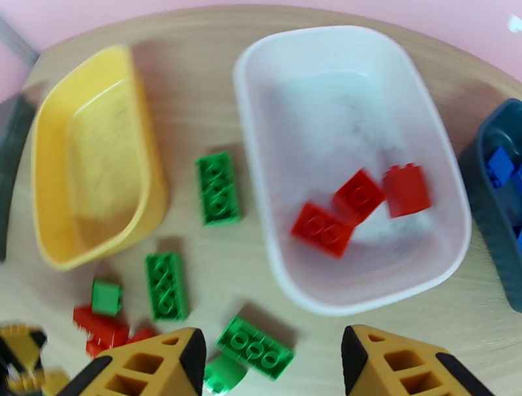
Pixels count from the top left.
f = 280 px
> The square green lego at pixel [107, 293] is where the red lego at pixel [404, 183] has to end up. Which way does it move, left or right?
left
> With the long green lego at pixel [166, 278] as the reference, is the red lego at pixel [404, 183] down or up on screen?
up
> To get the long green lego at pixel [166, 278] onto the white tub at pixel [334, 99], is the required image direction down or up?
up
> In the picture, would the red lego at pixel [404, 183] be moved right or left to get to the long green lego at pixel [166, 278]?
left
